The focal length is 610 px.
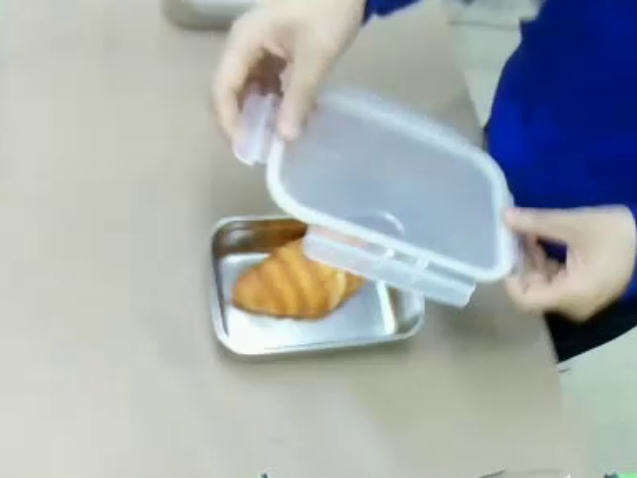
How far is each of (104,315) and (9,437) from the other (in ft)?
0.462

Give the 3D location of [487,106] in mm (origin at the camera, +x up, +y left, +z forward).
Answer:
(463, -565, 1988)

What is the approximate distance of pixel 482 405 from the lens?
0.557 metres

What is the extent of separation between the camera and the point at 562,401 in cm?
57.5

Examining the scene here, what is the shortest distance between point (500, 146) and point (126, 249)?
42.6 centimetres

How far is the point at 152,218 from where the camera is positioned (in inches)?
22.82

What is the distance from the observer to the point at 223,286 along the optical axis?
56.1cm

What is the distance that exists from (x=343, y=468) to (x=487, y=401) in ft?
0.525

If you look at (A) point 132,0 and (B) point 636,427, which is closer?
(A) point 132,0

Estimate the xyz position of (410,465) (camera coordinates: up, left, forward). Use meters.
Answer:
(-0.204, -0.080, 0.516)

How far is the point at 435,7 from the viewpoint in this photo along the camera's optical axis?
811 millimetres

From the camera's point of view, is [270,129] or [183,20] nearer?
[270,129]

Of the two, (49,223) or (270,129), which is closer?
(270,129)

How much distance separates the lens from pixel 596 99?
528 millimetres

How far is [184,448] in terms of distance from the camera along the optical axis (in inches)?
19.19

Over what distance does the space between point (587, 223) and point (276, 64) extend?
0.262m

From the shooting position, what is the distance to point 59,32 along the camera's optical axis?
658 millimetres

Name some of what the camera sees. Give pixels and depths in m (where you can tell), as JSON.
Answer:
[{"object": "clear lid", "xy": [390, 191]}, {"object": "bread roll", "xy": [290, 286], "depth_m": 0.538}]
